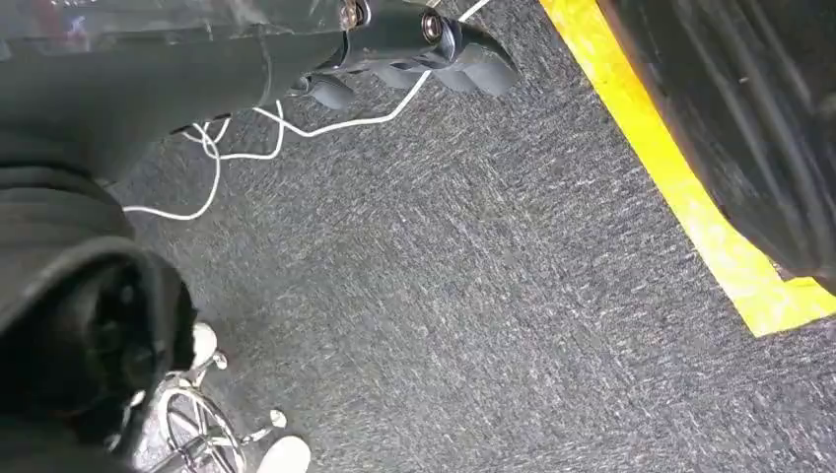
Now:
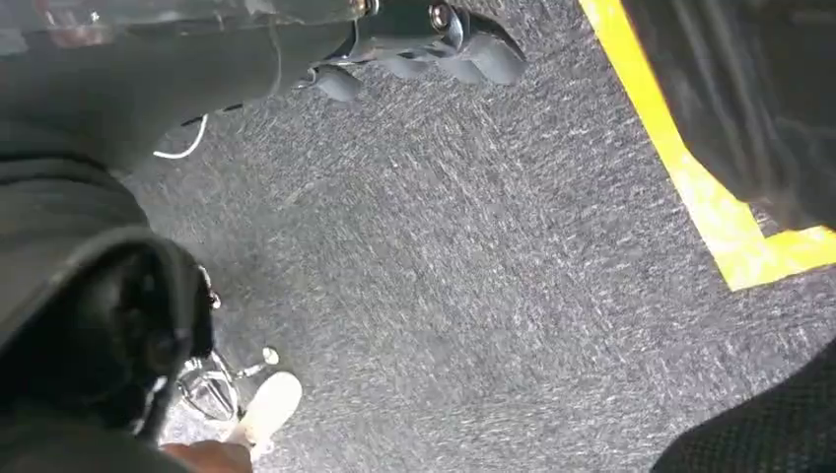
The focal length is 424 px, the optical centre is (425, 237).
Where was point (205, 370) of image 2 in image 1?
[210, 435]
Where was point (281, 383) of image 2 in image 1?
[289, 448]
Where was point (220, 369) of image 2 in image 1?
[225, 434]
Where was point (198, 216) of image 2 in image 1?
[207, 275]
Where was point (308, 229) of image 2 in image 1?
[317, 285]
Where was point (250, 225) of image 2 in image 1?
[259, 283]
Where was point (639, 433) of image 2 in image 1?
out of view
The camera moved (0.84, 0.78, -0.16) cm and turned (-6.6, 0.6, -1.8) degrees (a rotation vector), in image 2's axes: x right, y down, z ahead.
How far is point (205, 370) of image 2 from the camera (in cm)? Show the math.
Same point in image 1: (210, 435)
Lens distortion: small
Without the rotation = (210, 435) rotated by (6.6, -0.6, 1.8) degrees = (209, 373)
Disparity in x = 209 - 205 = 4 px, too small to triangulate
Depth ≈ 106.3 cm
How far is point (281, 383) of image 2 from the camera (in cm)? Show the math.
Same point in image 1: (289, 448)
Lens distortion: small
Without the rotation = (289, 448) rotated by (6.6, -0.6, 1.8) degrees = (285, 387)
Disparity in x = 285 - 281 = 4 px, too small to triangulate
Depth ≈ 97.3 cm
